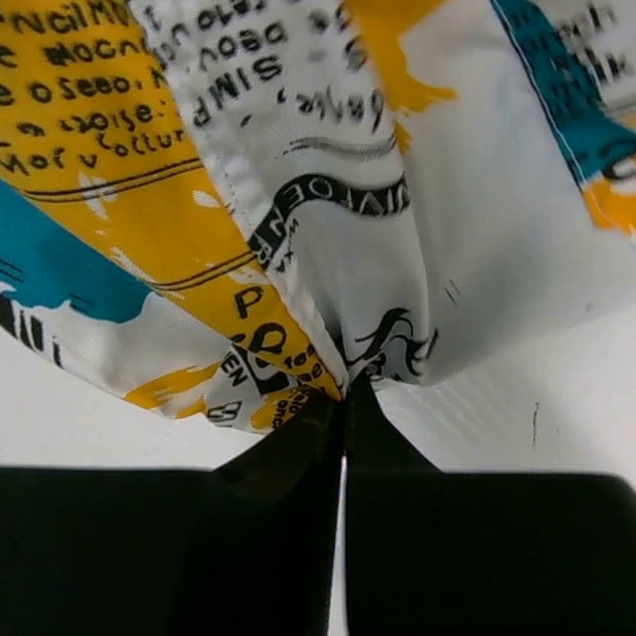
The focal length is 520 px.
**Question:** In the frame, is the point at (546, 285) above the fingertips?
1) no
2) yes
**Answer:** 2)

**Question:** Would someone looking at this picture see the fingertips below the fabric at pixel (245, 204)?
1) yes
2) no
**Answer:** 1)

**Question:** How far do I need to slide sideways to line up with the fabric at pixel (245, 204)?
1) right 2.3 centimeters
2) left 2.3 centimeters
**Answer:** 2)

